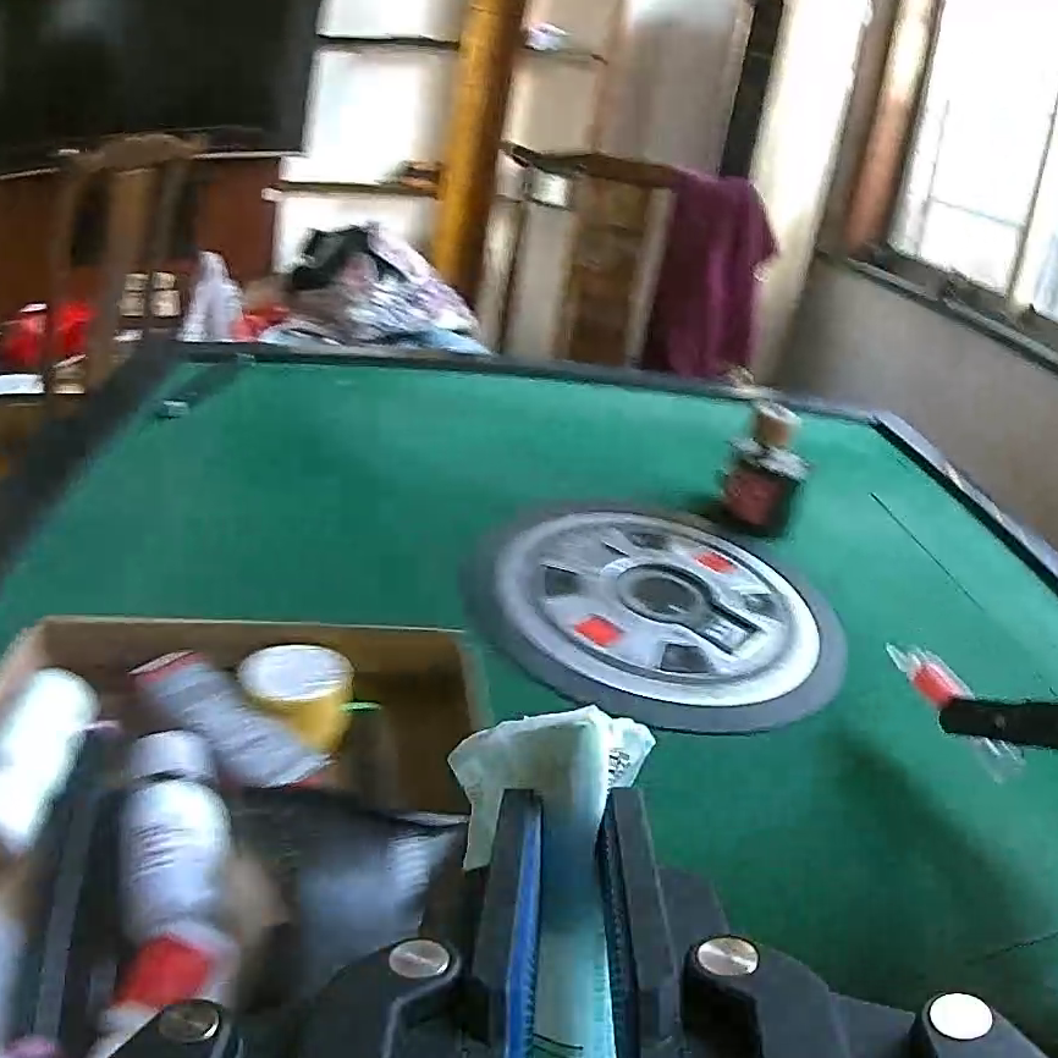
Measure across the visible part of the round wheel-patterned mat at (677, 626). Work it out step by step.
Real size ≈ 21.8 cm
Endpoints: (481, 558), (838, 682)
Size in the image = √((838 - 481)² + (682 - 558)²) = 378 px
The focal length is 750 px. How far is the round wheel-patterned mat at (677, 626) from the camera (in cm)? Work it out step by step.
Depth = focal length · real size / size in the image = 750 · 21.8 / 378 = 43.3 cm
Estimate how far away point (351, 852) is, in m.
0.20
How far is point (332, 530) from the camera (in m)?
0.44
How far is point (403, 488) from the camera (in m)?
0.50
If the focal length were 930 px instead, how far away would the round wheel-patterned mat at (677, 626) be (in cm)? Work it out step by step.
Depth = focal length · real size / size in the image = 930 · 21.8 / 378 = 53.6 cm
